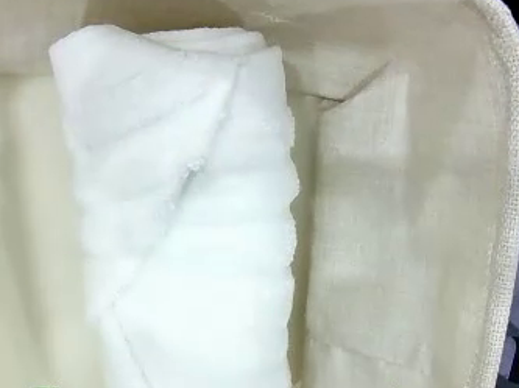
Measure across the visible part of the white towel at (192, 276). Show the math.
Actual size: about 7.4 cm
Edge pixels: (86, 292), (292, 262)
Size in the image = sqrt((292 - 86)^2 + (292 - 262)^2) = 208 px
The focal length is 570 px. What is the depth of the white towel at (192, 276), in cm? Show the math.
Distance = focal length * actual size / size in the image = 570 * 7.4 / 208 = 20.3 cm
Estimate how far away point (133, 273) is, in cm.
18.9
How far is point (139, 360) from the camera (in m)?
0.200
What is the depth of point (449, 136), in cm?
19.2
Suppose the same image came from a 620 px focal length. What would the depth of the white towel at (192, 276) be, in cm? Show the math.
Distance = focal length * actual size / size in the image = 620 * 7.4 / 208 = 22.1 cm
